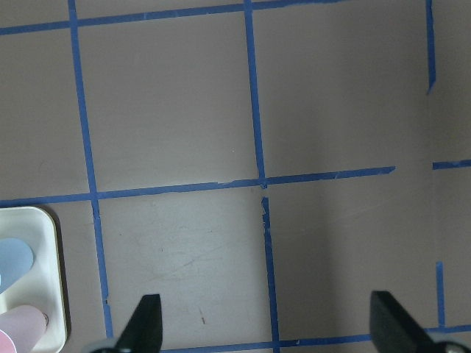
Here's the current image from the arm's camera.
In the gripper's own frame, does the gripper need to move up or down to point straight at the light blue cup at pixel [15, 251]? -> down
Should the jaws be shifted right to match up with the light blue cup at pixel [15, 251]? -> no
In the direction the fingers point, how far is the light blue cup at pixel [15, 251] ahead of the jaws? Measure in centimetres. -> 29
